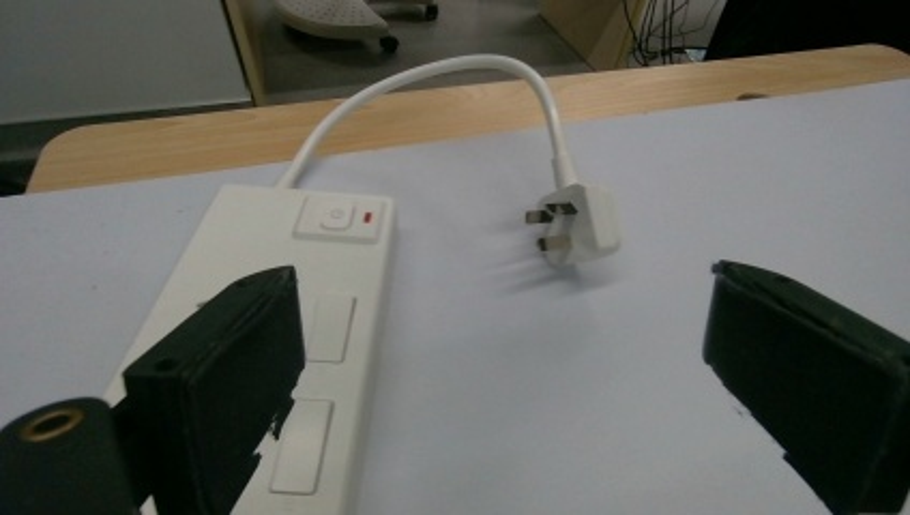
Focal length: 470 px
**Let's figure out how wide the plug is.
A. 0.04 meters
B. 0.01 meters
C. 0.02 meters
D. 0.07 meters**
A

